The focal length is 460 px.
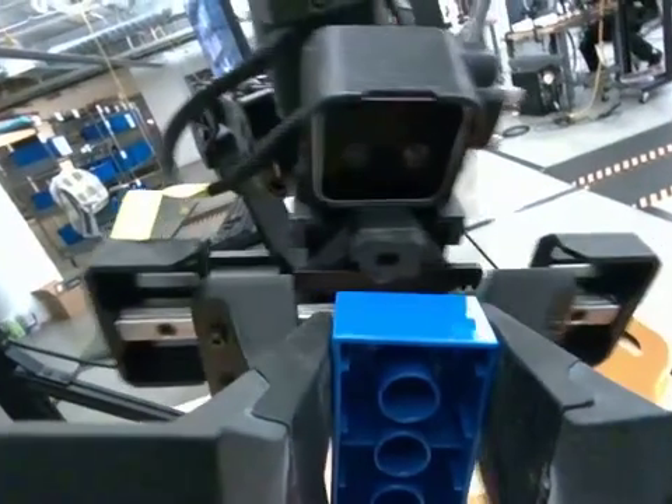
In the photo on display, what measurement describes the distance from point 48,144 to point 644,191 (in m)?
5.145

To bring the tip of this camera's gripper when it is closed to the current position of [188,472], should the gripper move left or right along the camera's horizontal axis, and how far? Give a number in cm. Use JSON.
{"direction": "left", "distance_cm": 2.6}

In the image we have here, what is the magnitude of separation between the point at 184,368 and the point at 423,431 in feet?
0.325

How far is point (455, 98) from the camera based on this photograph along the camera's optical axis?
12.1 cm

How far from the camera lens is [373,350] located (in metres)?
0.088

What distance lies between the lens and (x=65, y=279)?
4.077 meters

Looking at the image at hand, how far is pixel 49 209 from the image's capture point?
4.600 meters

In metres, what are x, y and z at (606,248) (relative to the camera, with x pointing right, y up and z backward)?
(0.087, 0.001, -0.143)

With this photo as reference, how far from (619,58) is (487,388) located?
5.520 meters

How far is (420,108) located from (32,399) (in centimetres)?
59.2

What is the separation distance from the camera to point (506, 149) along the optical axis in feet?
13.737

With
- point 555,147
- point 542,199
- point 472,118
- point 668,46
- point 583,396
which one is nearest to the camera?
point 583,396

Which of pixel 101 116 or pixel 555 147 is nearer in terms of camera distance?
pixel 555 147

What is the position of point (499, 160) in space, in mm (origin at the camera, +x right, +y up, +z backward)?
(1443, 809, -3966)

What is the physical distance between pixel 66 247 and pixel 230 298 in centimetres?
531.1

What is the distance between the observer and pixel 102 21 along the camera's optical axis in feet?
14.683

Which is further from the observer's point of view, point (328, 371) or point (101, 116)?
point (101, 116)

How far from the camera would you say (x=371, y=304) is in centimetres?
9.4

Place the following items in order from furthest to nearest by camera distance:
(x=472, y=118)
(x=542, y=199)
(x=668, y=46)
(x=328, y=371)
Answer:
(x=668, y=46) > (x=542, y=199) > (x=472, y=118) > (x=328, y=371)

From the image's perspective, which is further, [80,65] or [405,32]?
[80,65]

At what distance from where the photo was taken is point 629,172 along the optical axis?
295.0cm

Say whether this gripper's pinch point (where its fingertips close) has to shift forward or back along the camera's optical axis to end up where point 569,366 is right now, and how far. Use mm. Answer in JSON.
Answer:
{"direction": "back", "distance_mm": 36}

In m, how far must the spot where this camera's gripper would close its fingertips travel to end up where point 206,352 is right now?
0.057

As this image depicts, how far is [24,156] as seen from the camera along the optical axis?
4486 millimetres

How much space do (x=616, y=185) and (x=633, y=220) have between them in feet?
1.718

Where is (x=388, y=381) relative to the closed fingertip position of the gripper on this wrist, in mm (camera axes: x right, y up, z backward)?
(-3, -5, 23)

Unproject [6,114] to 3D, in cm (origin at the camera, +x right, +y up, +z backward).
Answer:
(-324.7, 135.8, -449.9)
